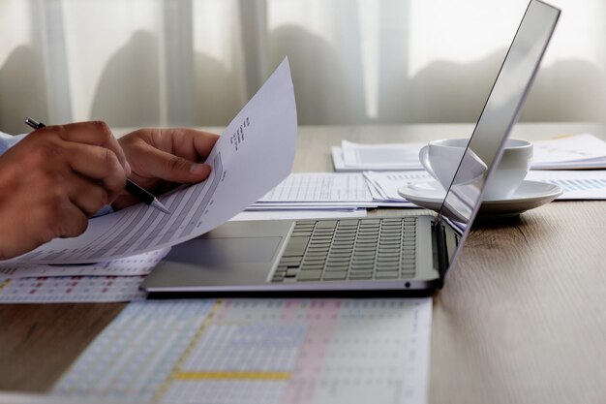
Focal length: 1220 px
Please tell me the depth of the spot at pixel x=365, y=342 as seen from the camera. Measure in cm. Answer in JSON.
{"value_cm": 81.5}
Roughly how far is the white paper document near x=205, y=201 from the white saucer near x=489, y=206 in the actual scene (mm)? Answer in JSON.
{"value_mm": 252}
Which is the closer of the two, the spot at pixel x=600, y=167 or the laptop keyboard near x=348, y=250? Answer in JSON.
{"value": "laptop keyboard near x=348, y=250"}
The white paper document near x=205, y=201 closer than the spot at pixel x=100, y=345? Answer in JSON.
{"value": false}
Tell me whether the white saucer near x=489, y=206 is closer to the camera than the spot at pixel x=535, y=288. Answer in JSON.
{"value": false}
